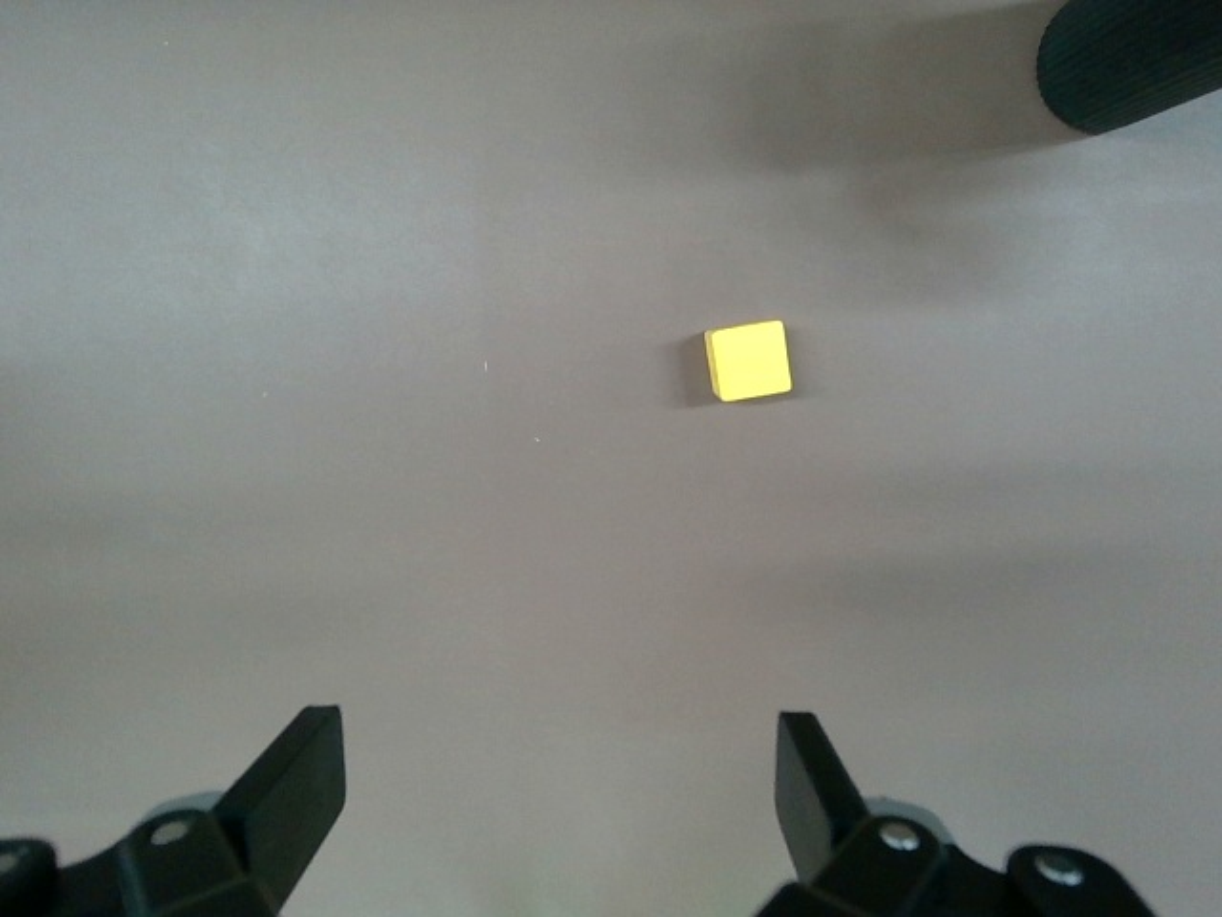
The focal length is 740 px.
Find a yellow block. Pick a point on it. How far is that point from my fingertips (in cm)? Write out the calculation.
Where the fingertips would meet: at (567, 730), depth ~ 16.4 cm
Yellow block: at (749, 354), depth ~ 50.9 cm
Ahead = object depth - fingertip depth = 50.9 - 16.4 = 34.5 cm
Right of the fingertips ~ 10.3 cm
Down from the fingertips ~ -13.3 cm
Straight-line distance = sqrt(ahead**2 + right**2 + down**2) = sqrt(34.5**2 + 10.3**2 + (-13.3)**2) = 38.4 cm
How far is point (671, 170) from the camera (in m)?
0.534
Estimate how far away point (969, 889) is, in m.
0.101
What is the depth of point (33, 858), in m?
0.107
